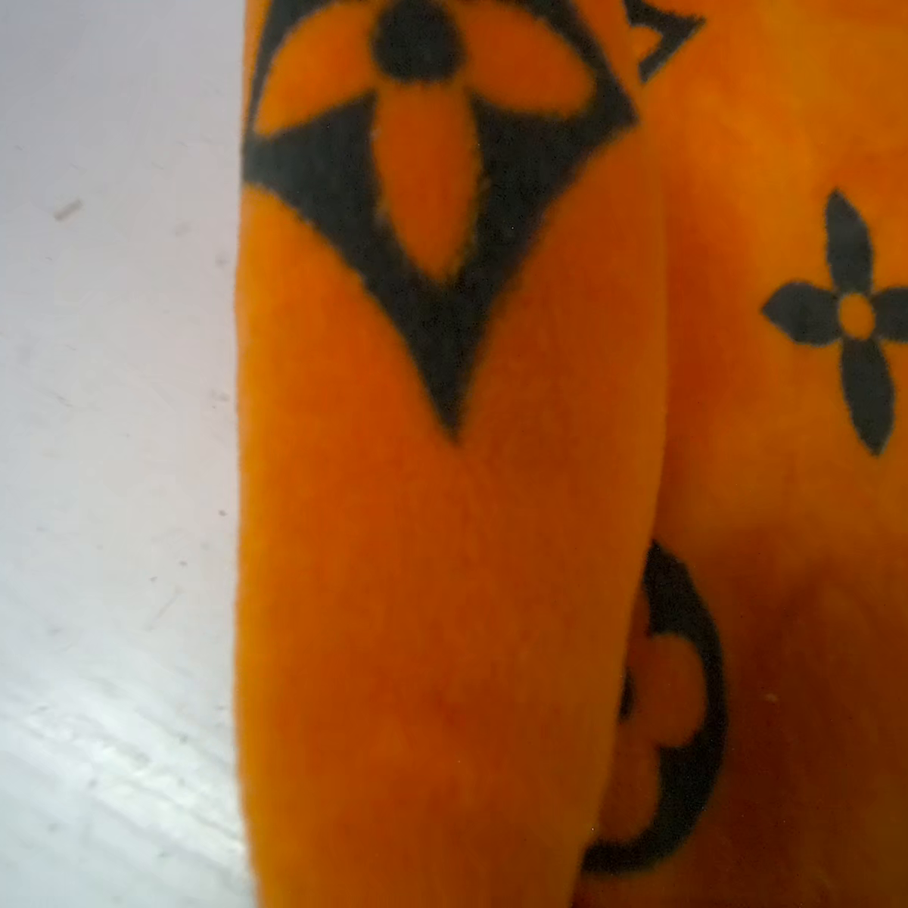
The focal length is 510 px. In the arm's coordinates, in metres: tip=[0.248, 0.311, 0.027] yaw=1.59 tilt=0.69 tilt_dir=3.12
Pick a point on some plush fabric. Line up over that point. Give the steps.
Plush fabric: pixel (849, 427)
Where the gripper would land: (416, 710)
Offset right in the picture ≈ 0.097 m
Offset up in the picture ≈ 0.059 m
Picture right, in the arm's axes = (cos(yaw), sin(yaw)) = (cos(1.59), sin(1.59)) = (-0.019, 1.000)
Picture up, in the arm's axes = (-sin(yaw), cos(yaw)) = (-1.000, -0.019)
Move = offset right × picture right + offset up × picture up = 0.097 × (-0.019, 1.000) + 0.059 × (-1.000, -0.019) = (-0.061, 0.096) m
Goal = tip + move = (0.248, 0.311) + (-0.061, 0.096) = (0.187, 0.407) m
Length of the move = √((-0.061)² + 0.096²) = 0.114 m
Lined up to begin with (within 0.02 m)? 0.114 ≥ 0.02, so no
